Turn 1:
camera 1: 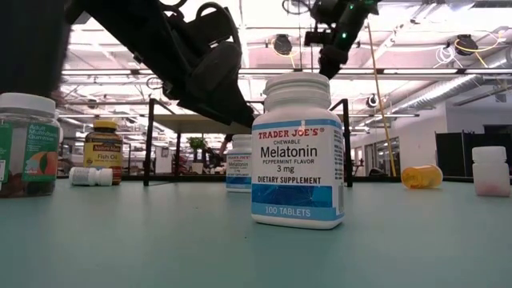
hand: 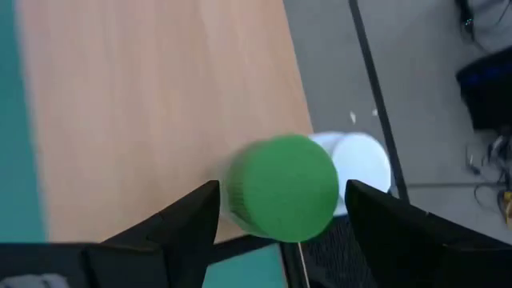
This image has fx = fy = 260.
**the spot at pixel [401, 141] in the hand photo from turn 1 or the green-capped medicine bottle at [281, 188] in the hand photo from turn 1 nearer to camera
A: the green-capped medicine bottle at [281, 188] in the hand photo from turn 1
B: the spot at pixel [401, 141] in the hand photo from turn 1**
A

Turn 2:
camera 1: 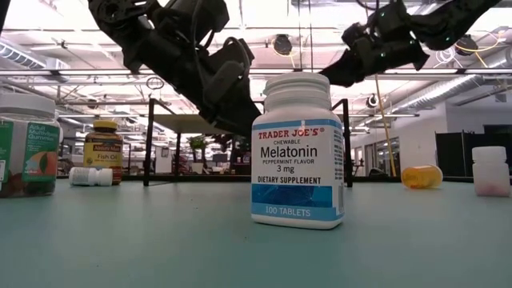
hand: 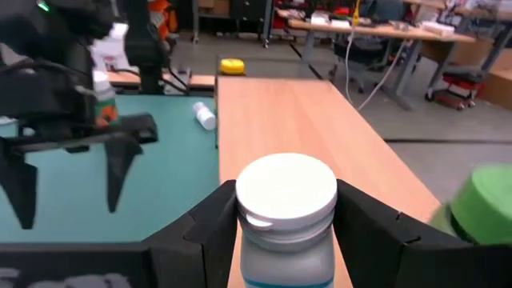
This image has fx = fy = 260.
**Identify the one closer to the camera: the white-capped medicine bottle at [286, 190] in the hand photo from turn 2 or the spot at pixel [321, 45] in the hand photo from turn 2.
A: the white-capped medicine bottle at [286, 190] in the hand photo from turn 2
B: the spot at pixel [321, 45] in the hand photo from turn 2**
A

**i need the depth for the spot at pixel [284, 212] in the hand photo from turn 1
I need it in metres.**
0.1 metres

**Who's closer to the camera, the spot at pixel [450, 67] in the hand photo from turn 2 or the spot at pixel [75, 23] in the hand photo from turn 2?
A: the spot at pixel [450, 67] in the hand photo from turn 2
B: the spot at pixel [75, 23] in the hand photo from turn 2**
B

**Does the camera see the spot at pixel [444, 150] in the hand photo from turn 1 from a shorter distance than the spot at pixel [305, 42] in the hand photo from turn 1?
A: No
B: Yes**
A

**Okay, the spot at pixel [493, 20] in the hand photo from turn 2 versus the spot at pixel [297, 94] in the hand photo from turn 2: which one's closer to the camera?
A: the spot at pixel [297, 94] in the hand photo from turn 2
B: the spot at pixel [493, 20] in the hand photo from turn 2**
A

